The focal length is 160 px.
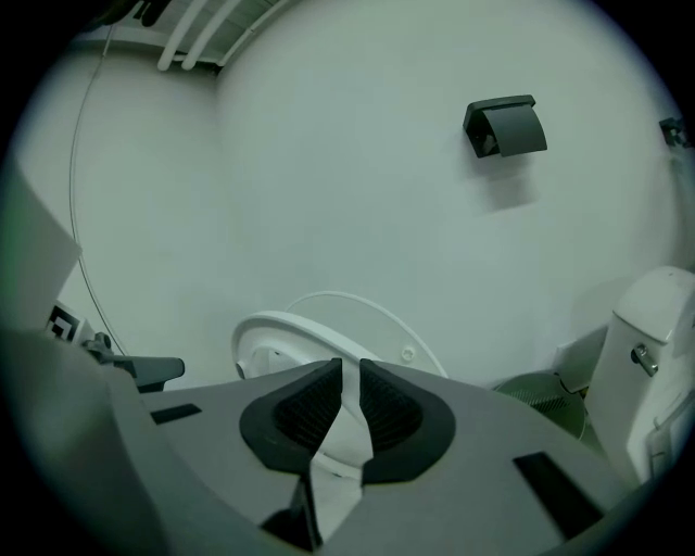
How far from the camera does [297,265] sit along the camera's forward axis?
0.665m

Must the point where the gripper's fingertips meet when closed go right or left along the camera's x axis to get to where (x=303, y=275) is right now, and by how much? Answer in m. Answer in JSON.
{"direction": "left", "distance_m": 0.186}

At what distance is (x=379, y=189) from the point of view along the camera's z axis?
44.1 centimetres

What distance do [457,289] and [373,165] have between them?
0.436 m

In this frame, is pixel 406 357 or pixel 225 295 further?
pixel 225 295

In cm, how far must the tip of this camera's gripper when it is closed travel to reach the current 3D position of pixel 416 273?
41.7

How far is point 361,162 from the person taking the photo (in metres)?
0.437

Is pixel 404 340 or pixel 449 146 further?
pixel 449 146

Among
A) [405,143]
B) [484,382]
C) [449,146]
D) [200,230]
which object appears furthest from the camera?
[200,230]

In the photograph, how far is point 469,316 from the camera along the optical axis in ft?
1.386

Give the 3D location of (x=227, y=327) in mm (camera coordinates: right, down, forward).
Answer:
(-572, 231, 647)

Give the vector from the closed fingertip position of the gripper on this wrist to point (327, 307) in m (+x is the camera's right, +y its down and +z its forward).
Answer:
(-0.025, -0.010, 0.124)

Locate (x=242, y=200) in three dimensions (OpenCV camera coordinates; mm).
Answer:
(-553, -401, 713)

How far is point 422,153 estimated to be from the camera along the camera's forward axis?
35.9 centimetres

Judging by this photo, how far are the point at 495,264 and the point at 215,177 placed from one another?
129.7 centimetres

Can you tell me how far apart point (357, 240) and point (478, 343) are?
516 millimetres

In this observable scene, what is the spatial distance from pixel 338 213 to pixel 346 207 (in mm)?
36

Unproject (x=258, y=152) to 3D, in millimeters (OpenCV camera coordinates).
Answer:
(-416, -575, 587)

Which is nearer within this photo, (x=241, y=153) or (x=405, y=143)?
(x=405, y=143)

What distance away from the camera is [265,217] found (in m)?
0.671

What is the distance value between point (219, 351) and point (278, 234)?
59.1 cm

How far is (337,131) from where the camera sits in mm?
431

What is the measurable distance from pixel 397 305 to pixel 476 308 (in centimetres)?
24.0

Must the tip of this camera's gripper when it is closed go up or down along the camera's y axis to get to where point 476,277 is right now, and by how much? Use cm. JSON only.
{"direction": "up", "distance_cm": 5.5}

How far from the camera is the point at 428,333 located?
495 millimetres

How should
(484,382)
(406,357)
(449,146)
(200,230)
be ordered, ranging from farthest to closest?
(200,230) > (484,382) > (449,146) > (406,357)

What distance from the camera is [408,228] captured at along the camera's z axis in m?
0.439
